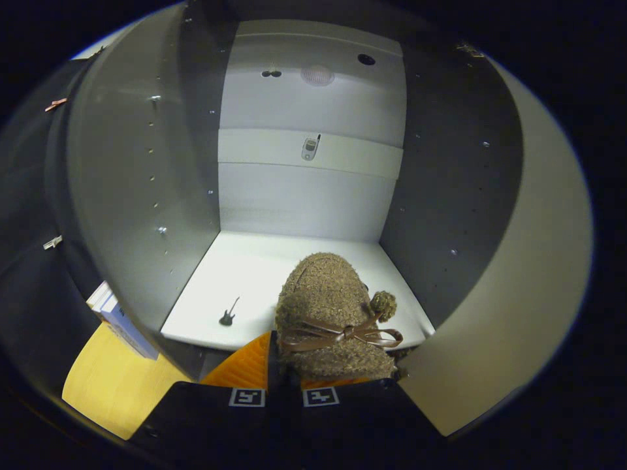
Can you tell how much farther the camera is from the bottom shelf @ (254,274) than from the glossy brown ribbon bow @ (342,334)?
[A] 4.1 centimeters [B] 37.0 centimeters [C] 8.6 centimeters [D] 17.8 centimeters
D
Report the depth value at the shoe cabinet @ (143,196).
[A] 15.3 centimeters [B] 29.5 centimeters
A
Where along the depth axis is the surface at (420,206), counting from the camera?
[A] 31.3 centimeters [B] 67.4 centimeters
A
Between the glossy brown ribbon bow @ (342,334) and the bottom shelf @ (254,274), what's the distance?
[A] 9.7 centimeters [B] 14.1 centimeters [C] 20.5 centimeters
C
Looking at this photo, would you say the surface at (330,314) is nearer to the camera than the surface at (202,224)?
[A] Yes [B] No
A
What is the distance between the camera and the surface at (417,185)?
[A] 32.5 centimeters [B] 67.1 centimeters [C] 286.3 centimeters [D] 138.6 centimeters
A
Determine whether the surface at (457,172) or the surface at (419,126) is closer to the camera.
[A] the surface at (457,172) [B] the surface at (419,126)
A
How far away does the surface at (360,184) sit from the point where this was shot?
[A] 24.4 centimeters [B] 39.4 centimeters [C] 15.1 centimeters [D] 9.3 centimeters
B
